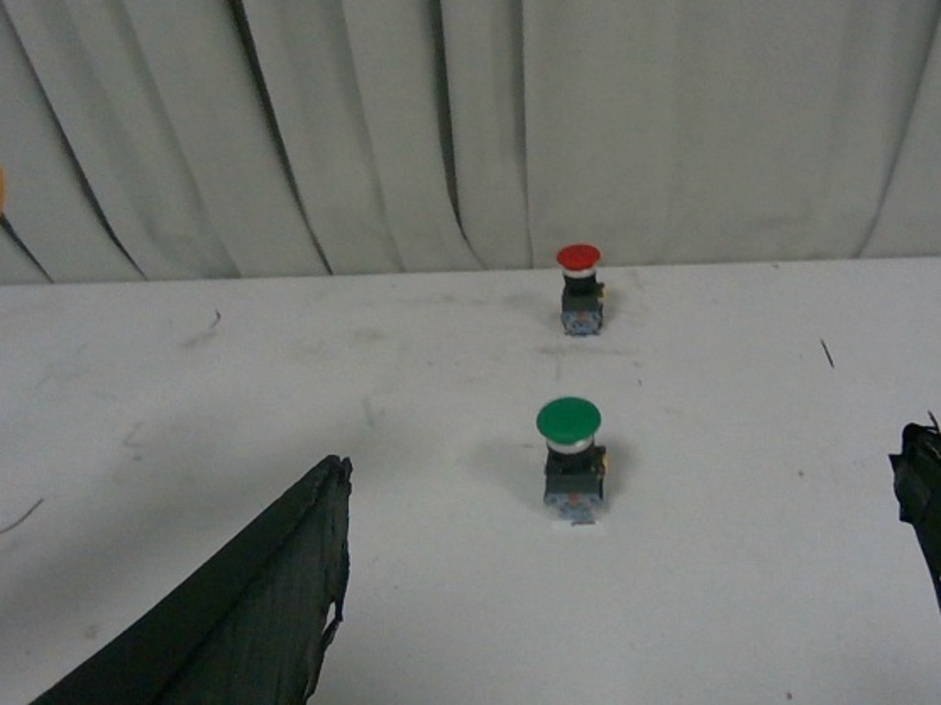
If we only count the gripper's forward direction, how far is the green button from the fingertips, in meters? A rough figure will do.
0.24 meters

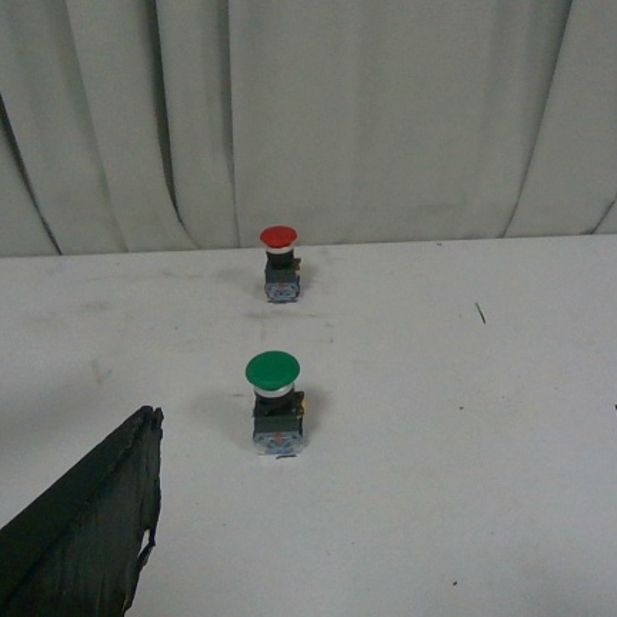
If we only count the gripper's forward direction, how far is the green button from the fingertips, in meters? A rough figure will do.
0.24 meters

